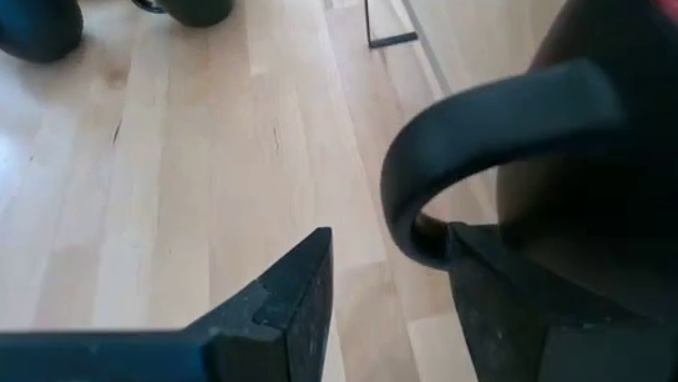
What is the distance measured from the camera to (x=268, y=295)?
0.069 meters

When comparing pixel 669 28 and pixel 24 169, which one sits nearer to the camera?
pixel 669 28

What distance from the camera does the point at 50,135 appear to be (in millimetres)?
432

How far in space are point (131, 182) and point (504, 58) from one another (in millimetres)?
339

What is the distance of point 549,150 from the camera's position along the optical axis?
0.233 ft

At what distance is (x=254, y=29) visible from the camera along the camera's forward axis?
0.483 metres

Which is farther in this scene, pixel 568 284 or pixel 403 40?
pixel 403 40

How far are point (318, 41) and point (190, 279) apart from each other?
0.947 ft

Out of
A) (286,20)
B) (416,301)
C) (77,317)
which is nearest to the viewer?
(416,301)

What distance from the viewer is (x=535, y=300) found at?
0.218ft

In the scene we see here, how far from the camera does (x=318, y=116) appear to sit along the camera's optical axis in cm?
39.8

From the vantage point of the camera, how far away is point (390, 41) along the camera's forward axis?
0.439 meters

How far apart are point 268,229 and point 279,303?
10.98 inches

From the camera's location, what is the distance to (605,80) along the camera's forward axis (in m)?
0.069

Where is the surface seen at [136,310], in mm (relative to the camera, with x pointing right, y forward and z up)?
(-157, 318, -92)

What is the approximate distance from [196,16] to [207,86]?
0.321 feet

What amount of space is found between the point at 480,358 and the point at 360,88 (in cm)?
35.5

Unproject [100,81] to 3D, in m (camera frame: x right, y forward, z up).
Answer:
(-0.277, 0.469, 0.127)

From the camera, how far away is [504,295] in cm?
7.3

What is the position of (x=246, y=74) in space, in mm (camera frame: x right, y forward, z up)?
(-102, 443, 128)

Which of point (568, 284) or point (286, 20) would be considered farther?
point (286, 20)

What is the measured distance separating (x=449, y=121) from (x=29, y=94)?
0.561 m

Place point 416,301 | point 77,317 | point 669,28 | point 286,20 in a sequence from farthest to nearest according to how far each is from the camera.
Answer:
point 286,20, point 77,317, point 416,301, point 669,28
